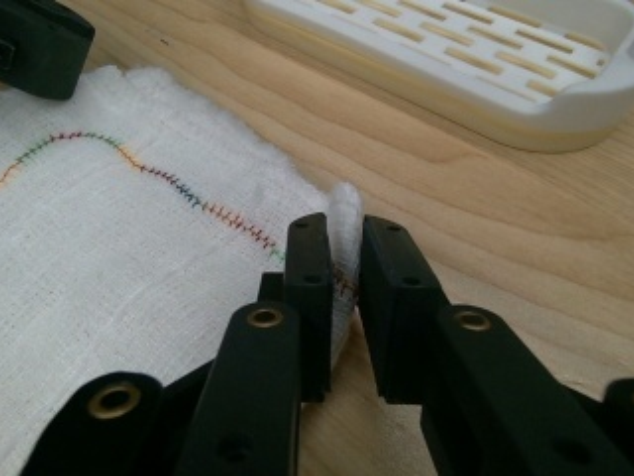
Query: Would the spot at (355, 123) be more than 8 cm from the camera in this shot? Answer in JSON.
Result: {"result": true}
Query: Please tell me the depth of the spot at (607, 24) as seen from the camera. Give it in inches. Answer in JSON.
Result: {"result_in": 6.2}
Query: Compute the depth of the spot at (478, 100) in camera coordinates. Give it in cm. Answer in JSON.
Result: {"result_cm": 14.5}
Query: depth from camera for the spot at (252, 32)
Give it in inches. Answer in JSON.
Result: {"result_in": 7.5}
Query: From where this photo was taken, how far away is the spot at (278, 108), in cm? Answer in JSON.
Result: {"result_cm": 16.3}
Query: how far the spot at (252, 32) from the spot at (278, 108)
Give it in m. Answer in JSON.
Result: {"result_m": 0.052}
